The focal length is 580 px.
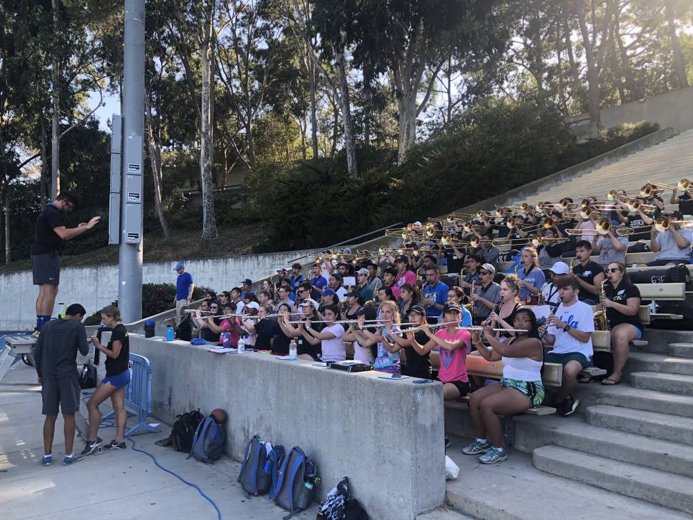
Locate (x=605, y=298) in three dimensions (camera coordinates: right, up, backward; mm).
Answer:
(2754, -409, -6180)

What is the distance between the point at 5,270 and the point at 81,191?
25.8 ft

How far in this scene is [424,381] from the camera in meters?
4.43

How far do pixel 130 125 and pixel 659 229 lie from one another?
7.99 metres

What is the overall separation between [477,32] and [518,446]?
1898 cm

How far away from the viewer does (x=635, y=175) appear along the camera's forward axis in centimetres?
1658

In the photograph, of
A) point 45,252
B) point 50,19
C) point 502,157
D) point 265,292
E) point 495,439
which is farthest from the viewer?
point 50,19

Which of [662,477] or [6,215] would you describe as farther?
[6,215]

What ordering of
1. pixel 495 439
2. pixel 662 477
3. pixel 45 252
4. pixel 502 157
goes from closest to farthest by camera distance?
1. pixel 662 477
2. pixel 495 439
3. pixel 45 252
4. pixel 502 157

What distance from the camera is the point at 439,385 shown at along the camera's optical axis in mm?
4410

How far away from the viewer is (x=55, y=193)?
2950 centimetres

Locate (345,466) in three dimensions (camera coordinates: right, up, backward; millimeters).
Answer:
(-9, -1725, -4844)

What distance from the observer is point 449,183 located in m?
18.2

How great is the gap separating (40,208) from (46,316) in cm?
3479

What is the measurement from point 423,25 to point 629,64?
2162 centimetres

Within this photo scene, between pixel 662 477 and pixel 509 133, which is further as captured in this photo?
pixel 509 133

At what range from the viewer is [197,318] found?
9.77m

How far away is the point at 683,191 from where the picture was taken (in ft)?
32.7

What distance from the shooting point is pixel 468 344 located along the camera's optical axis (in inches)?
223

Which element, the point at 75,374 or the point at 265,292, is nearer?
the point at 75,374

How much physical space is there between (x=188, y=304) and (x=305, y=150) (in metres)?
28.9

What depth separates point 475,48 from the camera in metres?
21.9

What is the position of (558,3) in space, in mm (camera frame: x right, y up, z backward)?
(12158, 14697, -33250)
